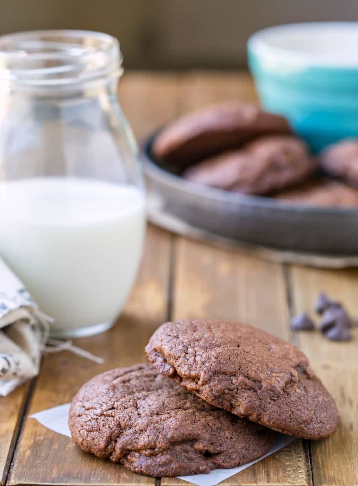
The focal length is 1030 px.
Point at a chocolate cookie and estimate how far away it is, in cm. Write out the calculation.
Position in the image: (160, 425)
Edges: (71, 405), (268, 450)
Apparent span = √((268 - 71)² + (450 - 405)²) = 202 px
Real span ≈ 7.7 cm
Depth = focal length · real span / apparent span = 1030 · 7.7 / 202 = 39.3 cm
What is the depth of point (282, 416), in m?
0.385
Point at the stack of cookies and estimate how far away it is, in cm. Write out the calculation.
Position in the image: (201, 402)
Edges: (69, 421), (319, 382)
Apparent span = √((319 - 69)² + (421 - 382)²) = 253 px
Real span ≈ 9.7 cm
Depth = focal length · real span / apparent span = 1030 · 9.7 / 253 = 39.5 cm
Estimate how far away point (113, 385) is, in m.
0.410
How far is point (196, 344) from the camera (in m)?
0.394
